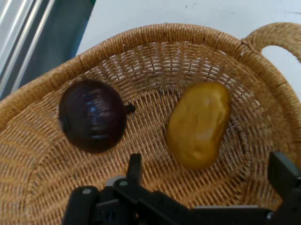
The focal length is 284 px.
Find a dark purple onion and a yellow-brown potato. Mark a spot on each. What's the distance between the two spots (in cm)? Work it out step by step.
Dark purple onion: pixel (93, 115), depth ≈ 28.5 cm
Yellow-brown potato: pixel (199, 124), depth ≈ 27.9 cm
Gap in the image plane ≈ 10.5 cm
Depth gap = 28.5 − 27.9 = 0.6 cm
Straight-line distance = √(gap in the image plane² + depth gap²) = √(10.5² + 0.6²) = 10.5 cm
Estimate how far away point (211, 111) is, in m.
0.279
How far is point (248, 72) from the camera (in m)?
0.286
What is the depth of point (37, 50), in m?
0.504
